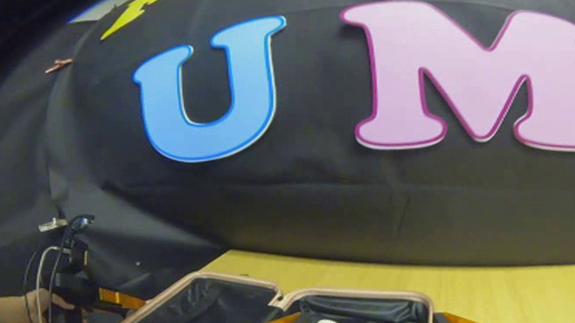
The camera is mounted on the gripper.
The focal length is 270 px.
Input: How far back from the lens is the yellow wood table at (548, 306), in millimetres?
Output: 199
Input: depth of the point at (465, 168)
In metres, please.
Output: 0.309
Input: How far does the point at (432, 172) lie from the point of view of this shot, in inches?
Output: 13.2
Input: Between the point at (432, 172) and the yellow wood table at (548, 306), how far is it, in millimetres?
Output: 353
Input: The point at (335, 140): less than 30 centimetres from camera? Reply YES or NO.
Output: NO
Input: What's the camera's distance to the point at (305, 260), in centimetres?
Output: 56.3
